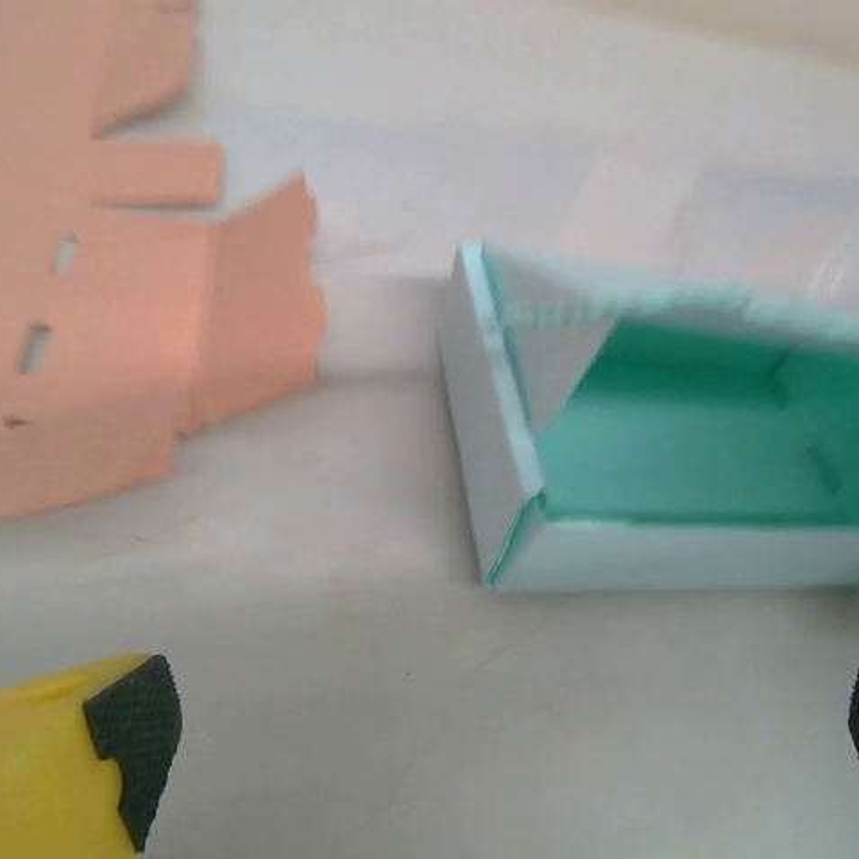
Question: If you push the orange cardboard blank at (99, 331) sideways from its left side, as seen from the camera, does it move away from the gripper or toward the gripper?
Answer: Toward the gripper.

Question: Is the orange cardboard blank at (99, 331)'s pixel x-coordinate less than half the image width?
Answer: Yes.

